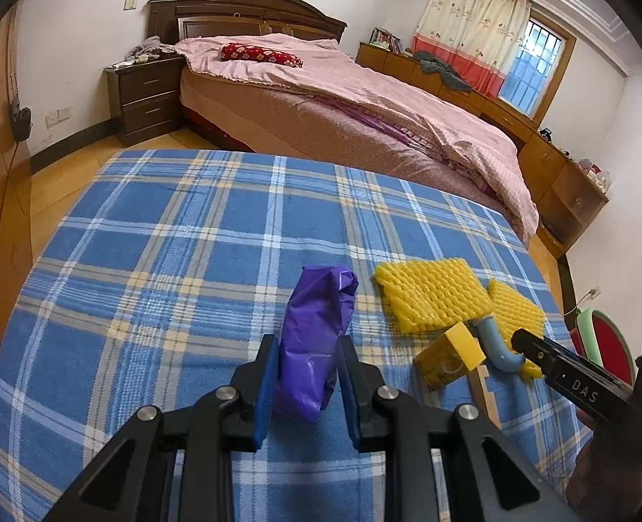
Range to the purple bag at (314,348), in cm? About 11.3 centimetres.
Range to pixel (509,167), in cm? About 65.1 centimetres.
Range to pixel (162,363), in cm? About 11.5 centimetres.
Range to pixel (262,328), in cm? About 14.5 centimetres.
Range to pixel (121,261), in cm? About 14.6 centimetres.
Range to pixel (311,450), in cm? About 10.7 centimetres.
